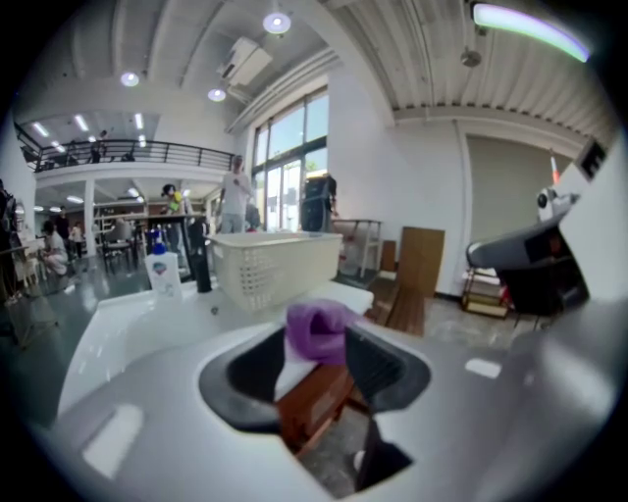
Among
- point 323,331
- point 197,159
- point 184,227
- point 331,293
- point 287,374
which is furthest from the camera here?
point 197,159

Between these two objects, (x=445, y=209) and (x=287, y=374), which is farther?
(x=445, y=209)

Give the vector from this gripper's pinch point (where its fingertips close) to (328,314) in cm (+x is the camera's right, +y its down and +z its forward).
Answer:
(1.1, 3.8, 9.6)

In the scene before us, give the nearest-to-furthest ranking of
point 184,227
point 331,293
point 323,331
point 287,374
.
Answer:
point 287,374 < point 323,331 < point 331,293 < point 184,227

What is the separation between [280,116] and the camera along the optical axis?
3.650m

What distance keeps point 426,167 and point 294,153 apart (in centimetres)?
298.8

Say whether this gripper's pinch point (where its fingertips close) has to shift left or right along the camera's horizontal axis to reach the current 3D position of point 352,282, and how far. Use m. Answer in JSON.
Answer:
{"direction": "right", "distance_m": 0.433}

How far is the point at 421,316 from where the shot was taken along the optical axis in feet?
4.207

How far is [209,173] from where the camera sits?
14.093 feet

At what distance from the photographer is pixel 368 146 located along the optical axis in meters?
2.065

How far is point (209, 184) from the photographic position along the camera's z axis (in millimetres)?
4855

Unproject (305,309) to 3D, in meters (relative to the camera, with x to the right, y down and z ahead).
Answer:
(-0.012, 0.077, 0.189)

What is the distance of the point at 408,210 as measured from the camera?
6.260ft

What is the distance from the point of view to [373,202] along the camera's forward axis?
219.6 cm

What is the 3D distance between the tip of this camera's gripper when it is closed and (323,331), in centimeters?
11.6

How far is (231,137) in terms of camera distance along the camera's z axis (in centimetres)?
462.2

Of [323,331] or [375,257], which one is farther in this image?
[375,257]

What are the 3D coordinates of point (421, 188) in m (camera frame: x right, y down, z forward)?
(1.519, -0.907, 1.750)

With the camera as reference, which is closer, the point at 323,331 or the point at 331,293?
the point at 323,331

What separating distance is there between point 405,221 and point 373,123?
1.754 m

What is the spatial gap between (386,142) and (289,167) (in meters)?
2.580

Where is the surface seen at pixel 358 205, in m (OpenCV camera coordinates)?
(0.727, -0.780, 2.349)

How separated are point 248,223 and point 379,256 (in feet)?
12.222

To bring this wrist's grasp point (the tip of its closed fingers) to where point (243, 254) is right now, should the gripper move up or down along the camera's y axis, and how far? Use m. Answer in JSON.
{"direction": "up", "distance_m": 0.049}

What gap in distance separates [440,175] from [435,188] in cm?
21.6

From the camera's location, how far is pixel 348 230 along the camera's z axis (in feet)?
7.673

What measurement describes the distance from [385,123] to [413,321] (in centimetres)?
274.2
